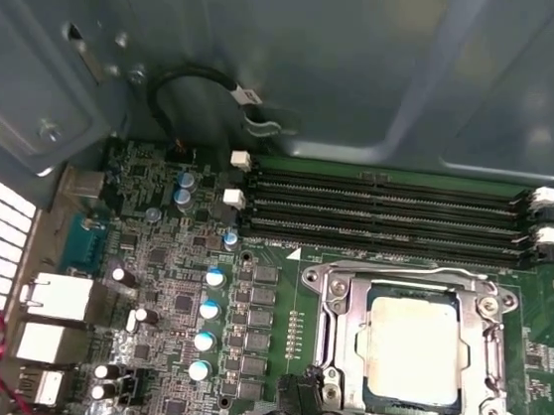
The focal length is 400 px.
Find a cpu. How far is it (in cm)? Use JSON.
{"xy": [413, 346], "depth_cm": 17.3}
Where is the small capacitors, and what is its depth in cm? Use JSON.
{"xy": [206, 313], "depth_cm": 17.6}
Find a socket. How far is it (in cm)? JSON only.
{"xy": [339, 294], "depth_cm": 18.2}
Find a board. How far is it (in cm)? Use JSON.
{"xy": [176, 294], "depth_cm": 18.7}
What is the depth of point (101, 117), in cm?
15.0
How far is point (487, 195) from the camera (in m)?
0.20
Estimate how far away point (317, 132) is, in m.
0.19
